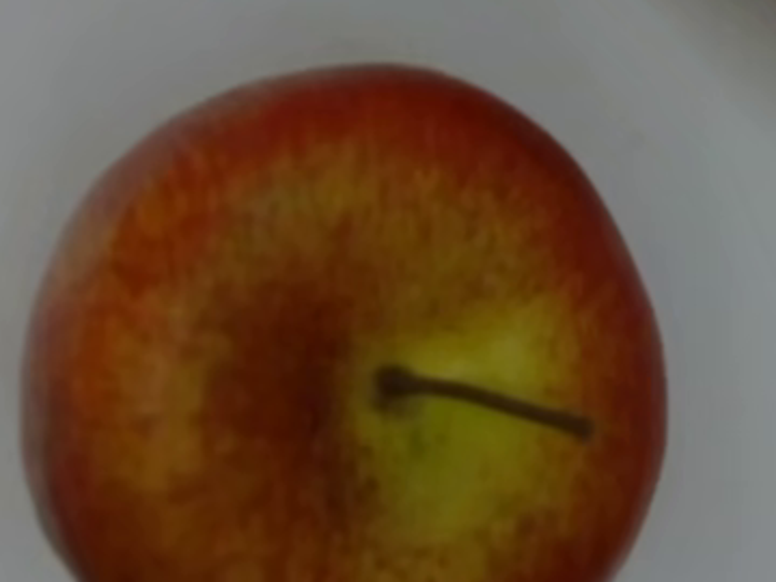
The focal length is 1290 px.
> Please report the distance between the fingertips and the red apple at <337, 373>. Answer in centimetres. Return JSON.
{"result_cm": 2.2}
